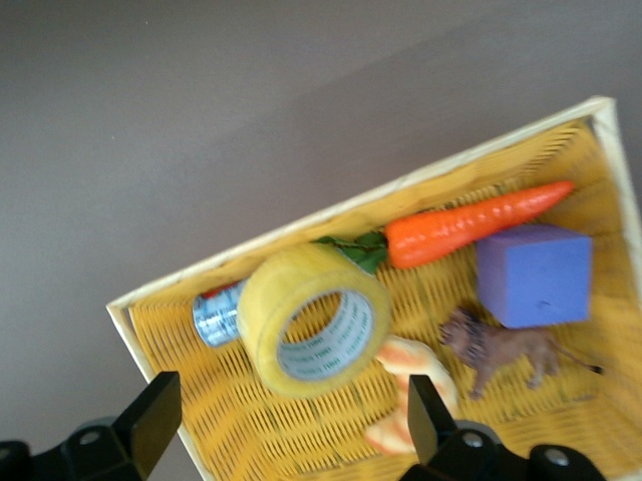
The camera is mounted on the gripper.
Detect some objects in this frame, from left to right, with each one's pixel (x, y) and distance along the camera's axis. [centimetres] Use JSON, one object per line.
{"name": "blue can", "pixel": [214, 314], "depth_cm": 31.1}
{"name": "yellow wicker basket", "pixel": [233, 427], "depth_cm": 38.0}
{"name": "yellow tape roll", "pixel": [291, 279], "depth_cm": 26.7}
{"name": "orange toy carrot", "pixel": [417, 239], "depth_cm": 30.0}
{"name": "brown toy lion", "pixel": [484, 348], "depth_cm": 32.0}
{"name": "blue cube", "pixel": [530, 275], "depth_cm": 27.5}

